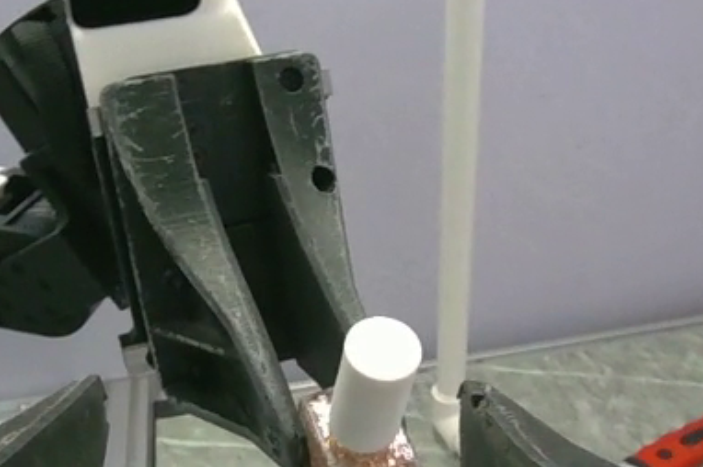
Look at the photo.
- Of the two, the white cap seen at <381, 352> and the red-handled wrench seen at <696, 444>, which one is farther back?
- The red-handled wrench.
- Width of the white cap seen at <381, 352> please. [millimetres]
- 15 mm.
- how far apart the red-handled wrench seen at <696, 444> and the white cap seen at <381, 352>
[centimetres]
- 62 cm.
